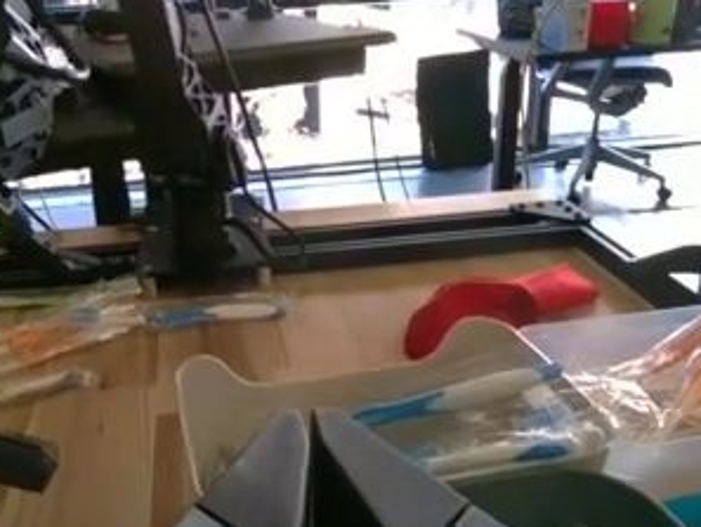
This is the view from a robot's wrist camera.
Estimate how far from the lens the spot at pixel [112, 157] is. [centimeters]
Around 103.8cm.
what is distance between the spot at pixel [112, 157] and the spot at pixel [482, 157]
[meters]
approx 2.650m
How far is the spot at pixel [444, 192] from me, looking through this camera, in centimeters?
That's 330.7cm.
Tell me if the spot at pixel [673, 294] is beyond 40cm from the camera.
Yes.
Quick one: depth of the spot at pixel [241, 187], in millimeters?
About 747mm from the camera.
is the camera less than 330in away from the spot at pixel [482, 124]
Yes.
